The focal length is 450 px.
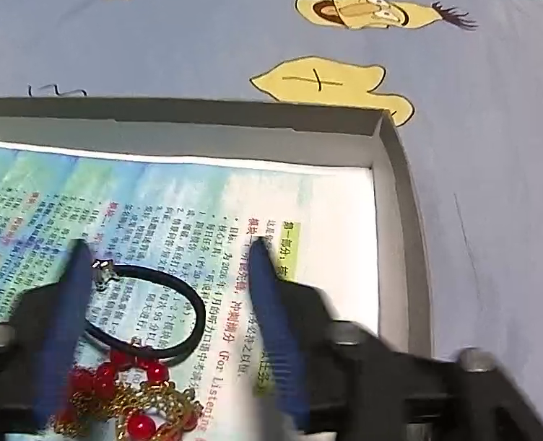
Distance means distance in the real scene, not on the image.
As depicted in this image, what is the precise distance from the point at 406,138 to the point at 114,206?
155 mm

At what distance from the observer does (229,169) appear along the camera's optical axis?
0.214 metres

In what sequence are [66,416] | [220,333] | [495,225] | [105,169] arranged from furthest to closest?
[105,169], [495,225], [220,333], [66,416]

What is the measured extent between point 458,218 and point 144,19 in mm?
302

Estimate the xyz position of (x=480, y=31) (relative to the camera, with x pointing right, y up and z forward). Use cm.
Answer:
(18.9, 14.8, 32.8)

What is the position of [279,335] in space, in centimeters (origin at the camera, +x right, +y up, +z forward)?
(0.2, -2.4, 9.2)

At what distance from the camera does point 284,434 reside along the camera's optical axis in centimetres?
13.4

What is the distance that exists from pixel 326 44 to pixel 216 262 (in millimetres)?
203

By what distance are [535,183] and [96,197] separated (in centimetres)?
22.9

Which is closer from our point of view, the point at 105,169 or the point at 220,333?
the point at 220,333

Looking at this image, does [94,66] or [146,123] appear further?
[94,66]

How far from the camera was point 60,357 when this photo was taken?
3.04 inches

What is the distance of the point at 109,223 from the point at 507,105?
0.827 ft

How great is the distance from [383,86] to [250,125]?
11.2 centimetres

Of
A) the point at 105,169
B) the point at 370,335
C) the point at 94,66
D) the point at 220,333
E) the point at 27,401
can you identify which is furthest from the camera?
the point at 94,66

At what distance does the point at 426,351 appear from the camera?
4.71 inches

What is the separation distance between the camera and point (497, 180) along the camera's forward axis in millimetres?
212

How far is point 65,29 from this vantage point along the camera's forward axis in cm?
33.7

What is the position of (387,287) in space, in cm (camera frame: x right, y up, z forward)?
(4.4, -2.6, 16.4)

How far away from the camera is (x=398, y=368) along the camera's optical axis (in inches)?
3.06

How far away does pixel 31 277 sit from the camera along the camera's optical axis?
0.172 metres

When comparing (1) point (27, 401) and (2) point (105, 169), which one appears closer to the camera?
(1) point (27, 401)

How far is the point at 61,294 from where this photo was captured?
0.091m
